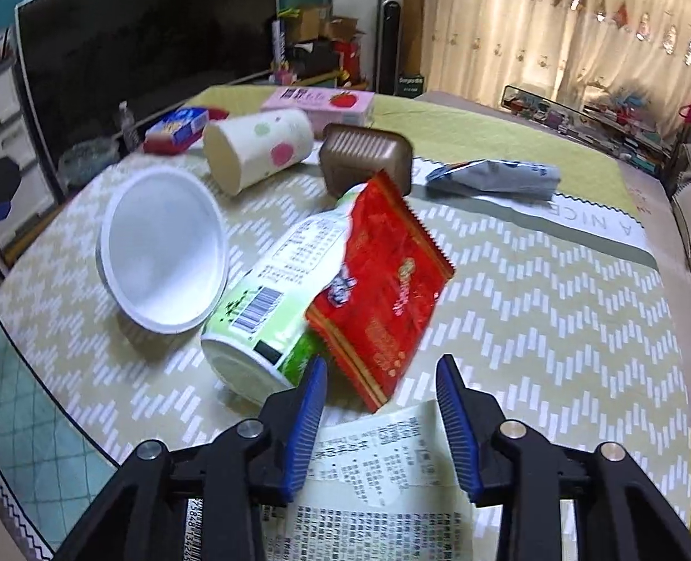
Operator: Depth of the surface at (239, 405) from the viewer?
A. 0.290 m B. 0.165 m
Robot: B
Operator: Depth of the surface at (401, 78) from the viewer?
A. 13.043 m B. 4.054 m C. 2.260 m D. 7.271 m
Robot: C
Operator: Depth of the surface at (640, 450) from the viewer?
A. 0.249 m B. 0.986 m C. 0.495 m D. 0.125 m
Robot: D
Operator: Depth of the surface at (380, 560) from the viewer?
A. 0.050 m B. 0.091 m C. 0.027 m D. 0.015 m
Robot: B
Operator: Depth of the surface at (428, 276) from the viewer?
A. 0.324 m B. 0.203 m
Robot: B
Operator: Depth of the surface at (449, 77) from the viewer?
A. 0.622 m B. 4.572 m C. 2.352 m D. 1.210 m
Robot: C
